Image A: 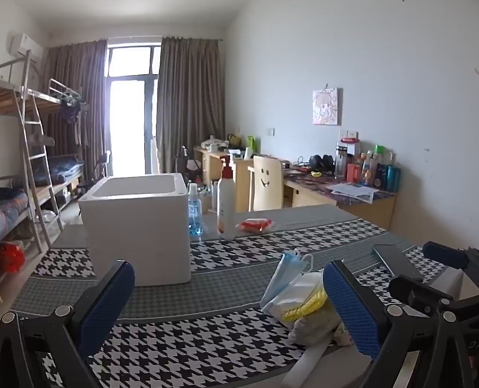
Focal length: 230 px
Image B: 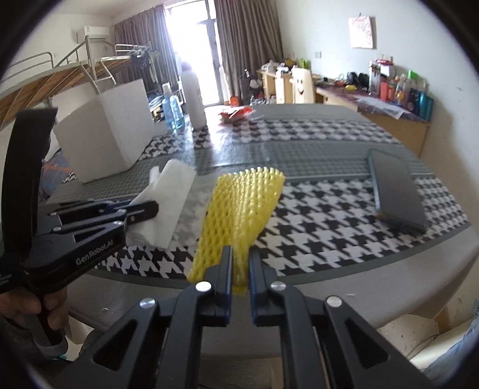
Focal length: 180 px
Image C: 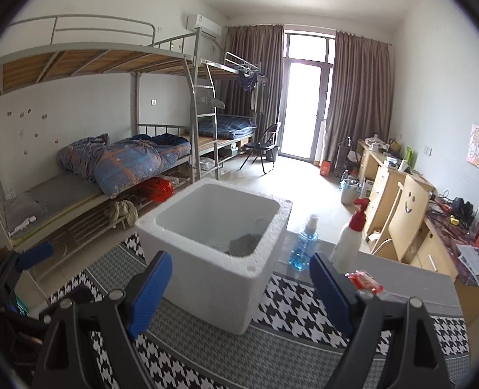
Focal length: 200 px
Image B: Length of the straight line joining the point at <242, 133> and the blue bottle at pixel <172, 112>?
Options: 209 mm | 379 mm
209 mm
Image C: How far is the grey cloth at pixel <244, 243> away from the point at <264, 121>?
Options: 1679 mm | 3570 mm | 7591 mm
3570 mm
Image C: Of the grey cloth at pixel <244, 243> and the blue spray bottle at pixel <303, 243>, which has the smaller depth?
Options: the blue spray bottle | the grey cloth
the grey cloth
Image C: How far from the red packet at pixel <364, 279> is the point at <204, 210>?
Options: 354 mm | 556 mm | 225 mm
354 mm
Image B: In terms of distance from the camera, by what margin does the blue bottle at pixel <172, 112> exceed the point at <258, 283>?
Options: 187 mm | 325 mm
325 mm
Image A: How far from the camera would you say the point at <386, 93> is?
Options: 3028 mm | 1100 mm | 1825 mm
1100 mm
